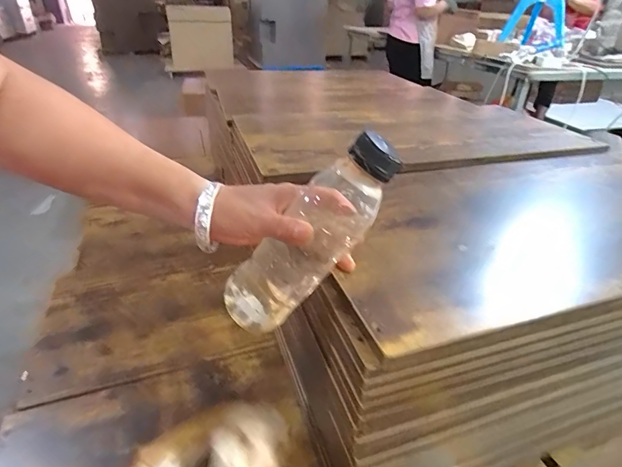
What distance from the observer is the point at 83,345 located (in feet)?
1.900

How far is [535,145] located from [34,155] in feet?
2.180

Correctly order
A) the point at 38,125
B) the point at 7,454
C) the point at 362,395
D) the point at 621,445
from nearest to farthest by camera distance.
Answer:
the point at 362,395 → the point at 38,125 → the point at 7,454 → the point at 621,445

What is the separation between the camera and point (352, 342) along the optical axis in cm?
28.5

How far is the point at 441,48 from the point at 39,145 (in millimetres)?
2746

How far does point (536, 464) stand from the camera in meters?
0.439

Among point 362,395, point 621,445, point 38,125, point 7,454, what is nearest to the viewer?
point 362,395

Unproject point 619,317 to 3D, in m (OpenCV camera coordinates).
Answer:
(0.272, 0.074, 0.342)

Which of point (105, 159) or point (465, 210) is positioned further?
point (465, 210)

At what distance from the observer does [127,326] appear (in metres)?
0.611

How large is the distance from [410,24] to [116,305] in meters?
2.577

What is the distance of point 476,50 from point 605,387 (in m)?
2.368

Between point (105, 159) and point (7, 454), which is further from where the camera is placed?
point (7, 454)

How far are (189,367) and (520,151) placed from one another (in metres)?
0.593

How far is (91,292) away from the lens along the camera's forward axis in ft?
2.211

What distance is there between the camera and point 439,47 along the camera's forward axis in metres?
2.579

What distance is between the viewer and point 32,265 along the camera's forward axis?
5.739ft

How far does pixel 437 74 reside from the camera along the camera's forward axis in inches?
103.15

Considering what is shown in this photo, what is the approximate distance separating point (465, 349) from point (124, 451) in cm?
40.7

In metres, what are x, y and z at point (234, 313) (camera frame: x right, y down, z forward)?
(-0.068, 0.071, 0.343)

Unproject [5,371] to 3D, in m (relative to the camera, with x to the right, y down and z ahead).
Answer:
(-0.996, 0.449, 1.260)

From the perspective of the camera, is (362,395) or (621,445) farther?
(621,445)

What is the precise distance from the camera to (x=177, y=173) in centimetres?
33.3
